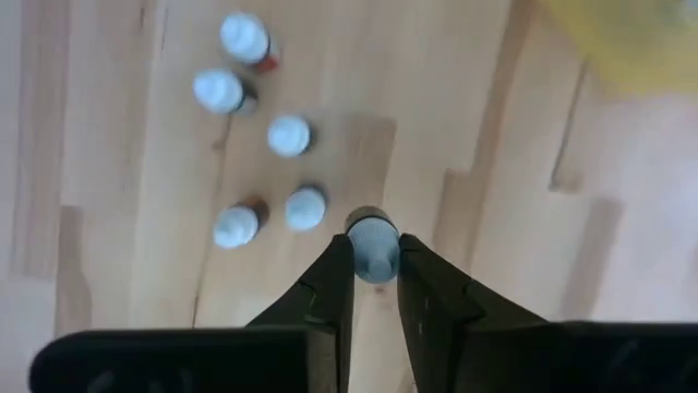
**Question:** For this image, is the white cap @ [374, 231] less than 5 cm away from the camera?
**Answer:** no

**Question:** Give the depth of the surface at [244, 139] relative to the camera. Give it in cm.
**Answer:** approximately 19.1 cm

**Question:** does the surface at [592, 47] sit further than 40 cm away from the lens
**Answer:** no

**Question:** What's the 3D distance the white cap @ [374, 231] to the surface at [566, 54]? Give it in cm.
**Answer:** approximately 15.3 cm

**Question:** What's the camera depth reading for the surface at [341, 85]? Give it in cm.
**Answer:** approximately 18.5 cm

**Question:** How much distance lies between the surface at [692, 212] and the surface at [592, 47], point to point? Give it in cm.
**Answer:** approximately 10.7 cm

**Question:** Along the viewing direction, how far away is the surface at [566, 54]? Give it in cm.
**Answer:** approximately 18.0 cm

